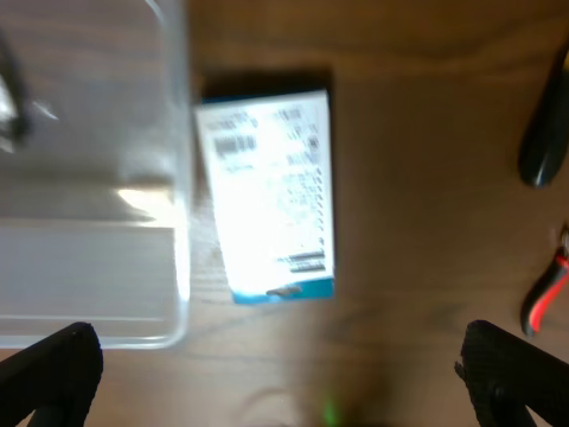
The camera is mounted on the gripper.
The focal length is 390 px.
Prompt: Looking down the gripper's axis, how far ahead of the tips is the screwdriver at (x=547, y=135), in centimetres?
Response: 16.6

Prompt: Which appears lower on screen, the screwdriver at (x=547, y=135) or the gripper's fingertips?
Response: the gripper's fingertips

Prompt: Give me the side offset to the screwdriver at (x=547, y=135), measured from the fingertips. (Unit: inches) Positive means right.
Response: 6.7

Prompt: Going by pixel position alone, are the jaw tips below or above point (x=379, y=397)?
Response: above

